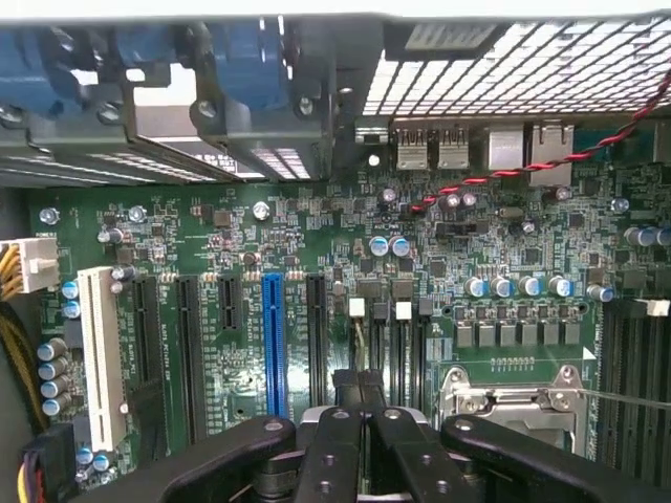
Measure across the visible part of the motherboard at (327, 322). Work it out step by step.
True span ≈ 29.2 cm
Opposite edges: (67, 346), (662, 293)
Span in the image = √((662 − 67)² + (346 − 293)²) = 597 px
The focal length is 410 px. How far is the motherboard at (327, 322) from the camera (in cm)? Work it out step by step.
Distance = focal length × true span / span in the image = 410 × 29.2 / 597 = 20.1 cm
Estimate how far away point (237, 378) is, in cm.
20.4
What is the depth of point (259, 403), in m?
0.206
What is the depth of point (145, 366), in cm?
19.5
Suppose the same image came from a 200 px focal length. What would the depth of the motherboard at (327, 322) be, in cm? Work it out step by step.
Distance = focal length × true span / span in the image = 200 × 29.2 / 597 = 9.8 cm
